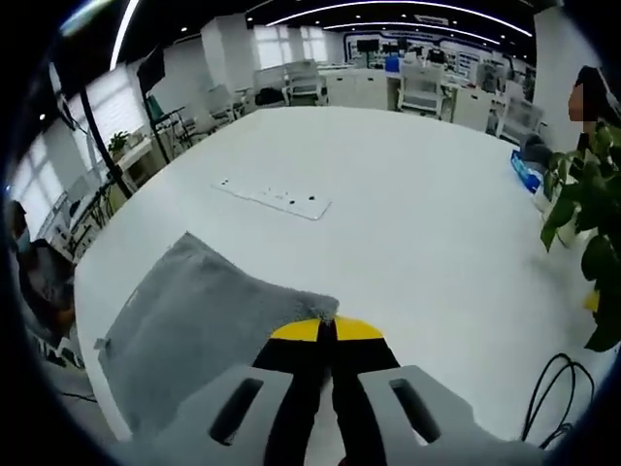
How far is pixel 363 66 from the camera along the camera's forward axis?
165.30 inches

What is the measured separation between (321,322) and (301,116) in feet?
2.59

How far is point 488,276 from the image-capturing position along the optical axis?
20.1 cm

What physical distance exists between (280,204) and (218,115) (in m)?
3.19

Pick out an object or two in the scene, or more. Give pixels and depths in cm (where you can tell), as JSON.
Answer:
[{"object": "table", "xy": [388, 214], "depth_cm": 30.1}, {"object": "flat white panel", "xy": [277, 197], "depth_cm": 36.3}, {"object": "green plant", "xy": [582, 214]}, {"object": "towel", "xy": [204, 330], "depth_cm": 20.1}]

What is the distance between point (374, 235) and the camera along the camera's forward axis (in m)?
0.28

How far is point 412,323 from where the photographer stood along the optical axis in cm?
18.7

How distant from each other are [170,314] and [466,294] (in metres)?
0.39

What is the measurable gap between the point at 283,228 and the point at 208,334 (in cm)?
18.7

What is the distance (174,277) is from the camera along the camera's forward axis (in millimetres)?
264

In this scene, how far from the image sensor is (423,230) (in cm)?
27.0

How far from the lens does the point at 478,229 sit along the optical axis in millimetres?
254

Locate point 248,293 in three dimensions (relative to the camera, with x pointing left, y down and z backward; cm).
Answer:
(8.9, 8.1, -23.2)

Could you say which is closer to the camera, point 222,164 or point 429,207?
point 429,207

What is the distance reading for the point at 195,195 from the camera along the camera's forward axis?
42.2cm

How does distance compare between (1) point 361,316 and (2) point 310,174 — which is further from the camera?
(2) point 310,174

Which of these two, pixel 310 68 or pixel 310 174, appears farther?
pixel 310 68

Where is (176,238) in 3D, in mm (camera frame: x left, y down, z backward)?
(281, 21, -327)
